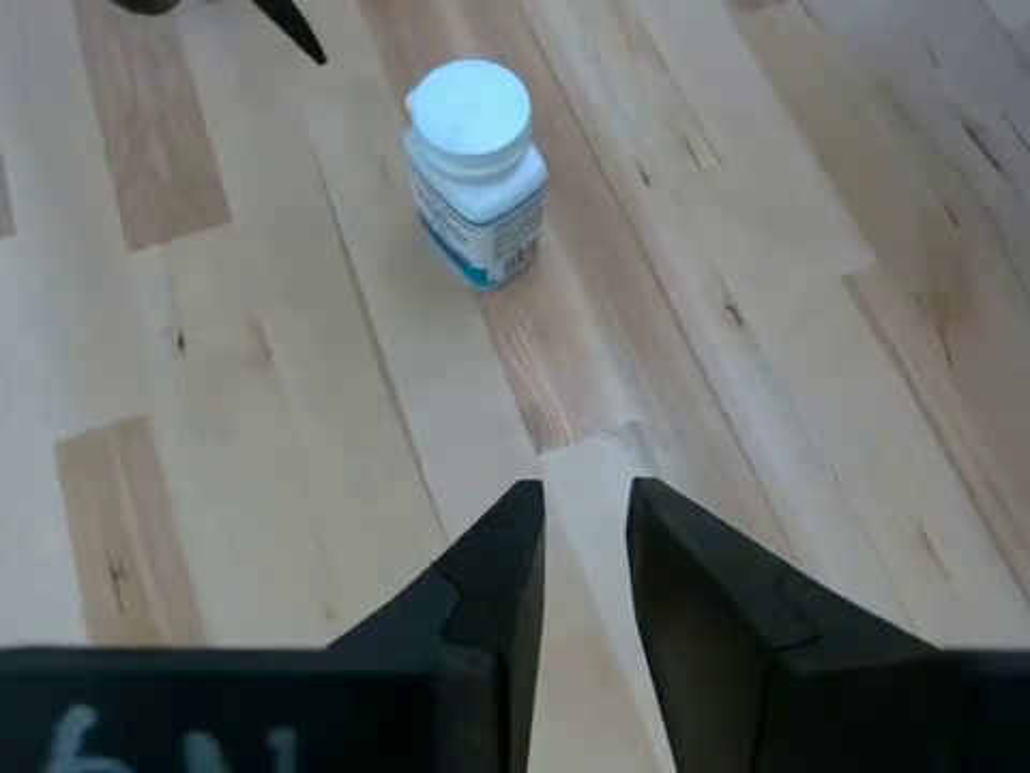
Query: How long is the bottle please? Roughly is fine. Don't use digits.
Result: eighty-seven millimetres
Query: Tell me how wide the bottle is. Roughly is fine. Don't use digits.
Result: forty-eight millimetres
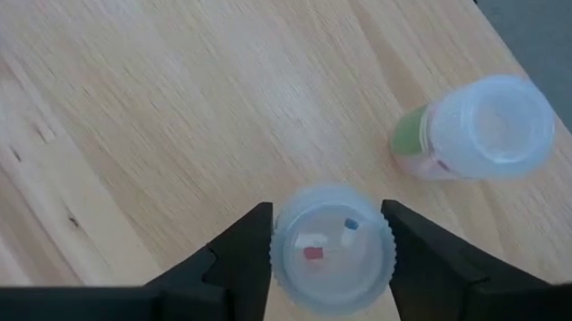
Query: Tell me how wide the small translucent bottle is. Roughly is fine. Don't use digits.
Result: thirty-two millimetres
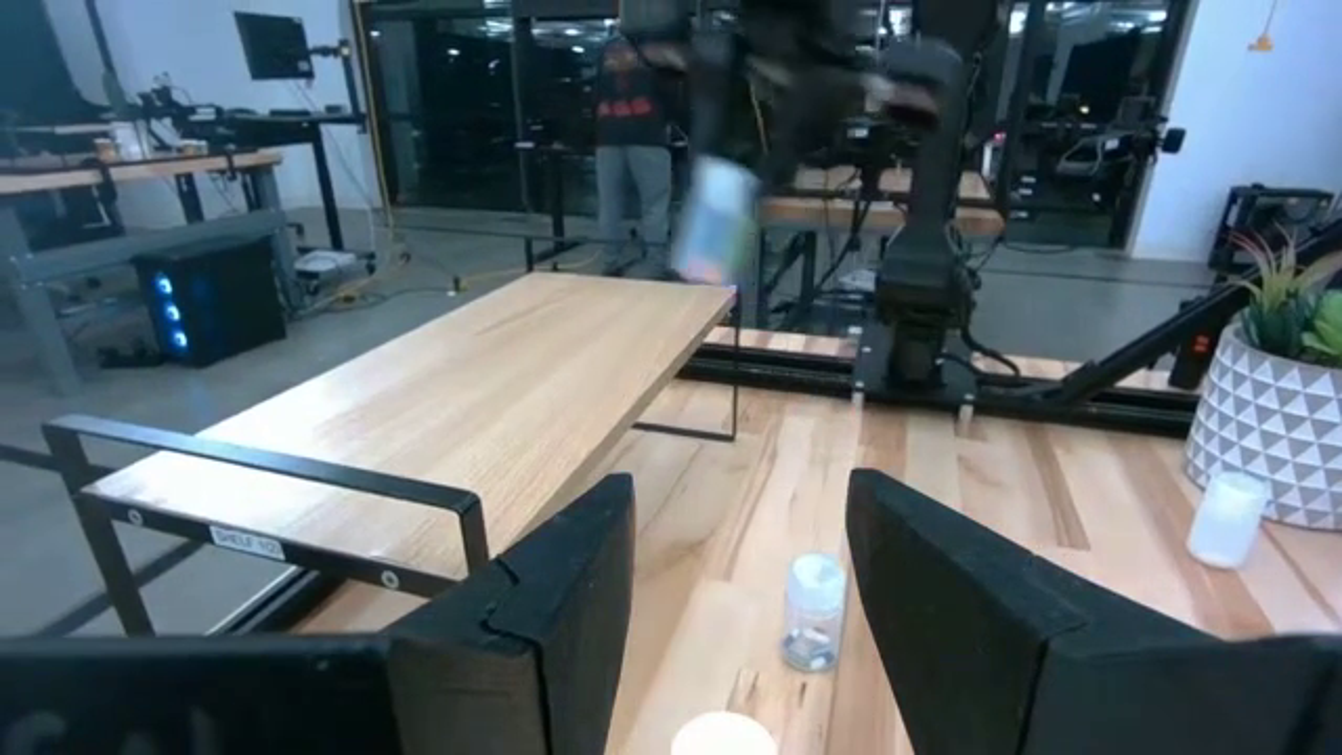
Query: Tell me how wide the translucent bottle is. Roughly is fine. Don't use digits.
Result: thirty-two millimetres
